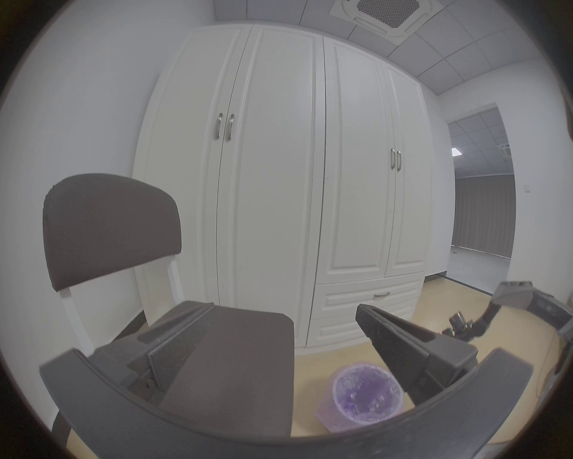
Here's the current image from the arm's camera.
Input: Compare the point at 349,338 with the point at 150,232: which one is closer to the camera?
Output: The point at 150,232
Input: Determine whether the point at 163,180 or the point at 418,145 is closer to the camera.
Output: The point at 163,180
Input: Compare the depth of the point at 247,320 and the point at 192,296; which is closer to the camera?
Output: The point at 247,320
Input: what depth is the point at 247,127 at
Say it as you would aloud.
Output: Fifty-one centimetres
